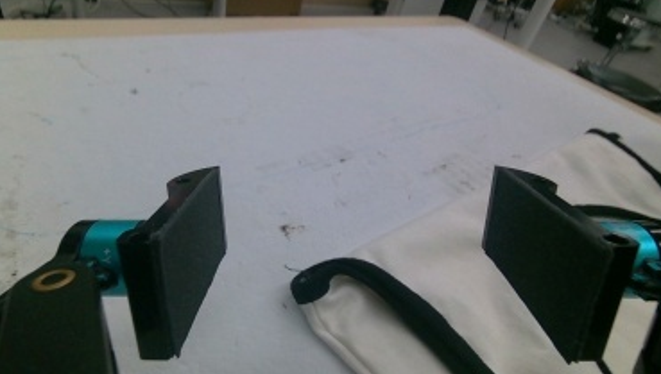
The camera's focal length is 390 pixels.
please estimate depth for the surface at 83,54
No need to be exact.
29 cm
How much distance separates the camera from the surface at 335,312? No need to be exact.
17 cm
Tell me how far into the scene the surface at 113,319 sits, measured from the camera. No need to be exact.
14 cm
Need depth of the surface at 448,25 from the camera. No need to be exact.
59 cm
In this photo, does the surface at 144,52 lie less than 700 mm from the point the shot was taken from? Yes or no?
Yes
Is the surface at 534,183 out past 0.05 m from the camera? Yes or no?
Yes
